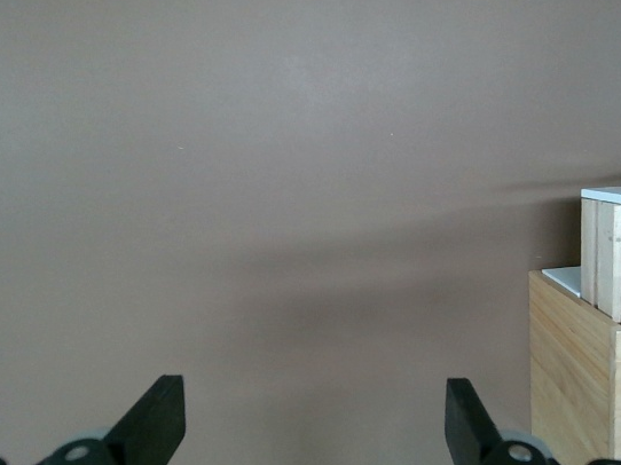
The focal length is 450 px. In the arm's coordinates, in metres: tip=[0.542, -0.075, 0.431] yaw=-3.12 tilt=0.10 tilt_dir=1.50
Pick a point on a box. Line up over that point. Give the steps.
Box: at (620, 391)
Where the gripper would land: (340, 203)
Offset right in the image ≈ 0.271 m
Offset up in the image ≈ -0.157 m
Image right, in the arm's axes = (cos(yaw), sin(yaw)) = (cos(-3.12), sin(-3.12)) = (-1.000, -0.022)
Image up, in the arm's axes = (-sin(yaw), cos(yaw)) = (0.022, -1.000)
Move = offset right × image right + offset up × image up = 0.271 × (-1.000, -0.022) + (-0.157) × (0.022, -1.000) = (-0.274, 0.151) m
New position = tip + move = (0.542, -0.075) + (-0.274, 0.151) = (0.268, 0.076) m
Distance to move = √((-0.274)² + 0.151²) = 0.313 m
Lined up to begin with (within 0.02 m)? 0.313 ≥ 0.02, so no
